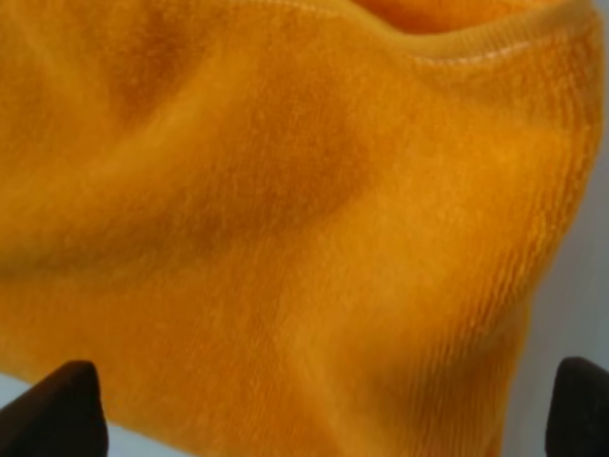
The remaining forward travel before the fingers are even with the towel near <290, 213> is 62 mm.
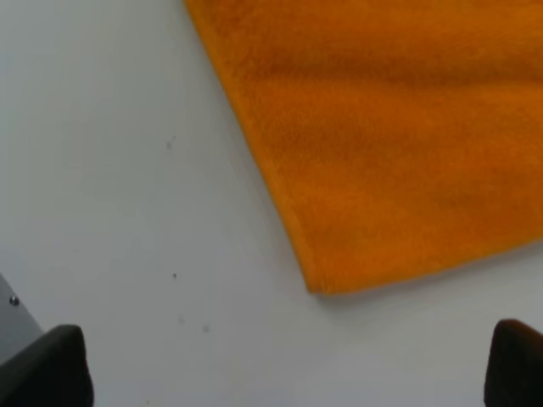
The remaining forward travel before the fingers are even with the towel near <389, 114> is 90 mm.
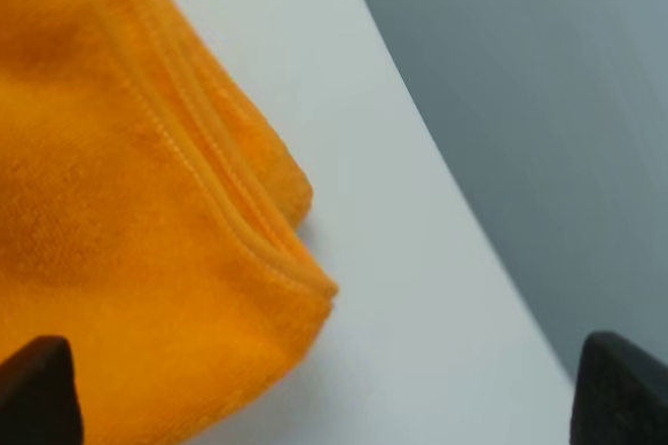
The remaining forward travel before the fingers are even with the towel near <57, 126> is 107 mm.
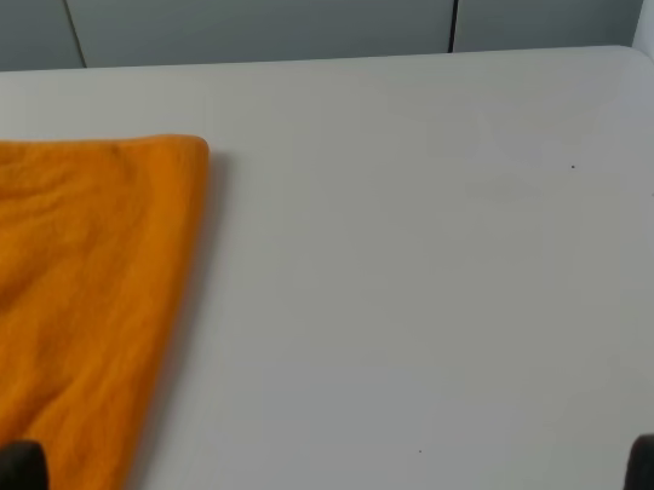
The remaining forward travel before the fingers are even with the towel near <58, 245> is 349 mm.
